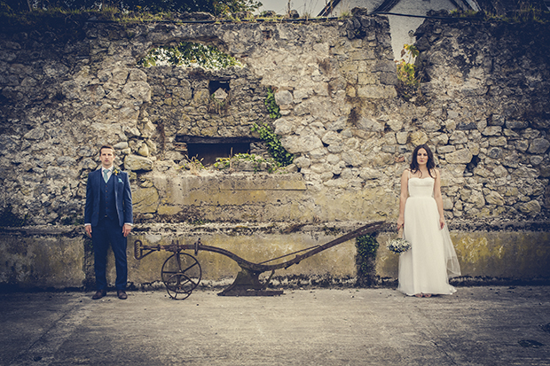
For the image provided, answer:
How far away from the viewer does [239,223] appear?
469 cm

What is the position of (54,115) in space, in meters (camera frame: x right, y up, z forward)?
(-3.13, 0.96, 4.62)

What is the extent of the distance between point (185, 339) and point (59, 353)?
106 centimetres

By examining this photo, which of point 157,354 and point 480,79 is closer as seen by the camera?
point 157,354

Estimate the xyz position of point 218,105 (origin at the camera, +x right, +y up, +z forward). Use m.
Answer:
(-0.92, 1.28, 5.34)

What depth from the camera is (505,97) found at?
489 centimetres

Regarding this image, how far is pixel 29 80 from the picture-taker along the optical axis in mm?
4586

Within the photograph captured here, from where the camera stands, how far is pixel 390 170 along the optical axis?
489 centimetres

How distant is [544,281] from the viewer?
4602 millimetres

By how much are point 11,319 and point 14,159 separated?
2247mm

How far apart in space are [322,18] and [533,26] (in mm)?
3152

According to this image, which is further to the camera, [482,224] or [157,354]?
[482,224]

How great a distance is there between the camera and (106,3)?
475 centimetres

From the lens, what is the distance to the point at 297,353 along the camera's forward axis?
9.35ft

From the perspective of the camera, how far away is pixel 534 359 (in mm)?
2744

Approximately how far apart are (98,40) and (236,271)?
12.6 feet

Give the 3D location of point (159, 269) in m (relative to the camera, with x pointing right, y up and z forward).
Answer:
(-1.57, -1.18, 4.43)

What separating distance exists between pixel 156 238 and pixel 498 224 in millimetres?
4826

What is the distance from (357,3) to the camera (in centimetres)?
1603

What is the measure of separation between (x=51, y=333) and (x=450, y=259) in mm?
4619
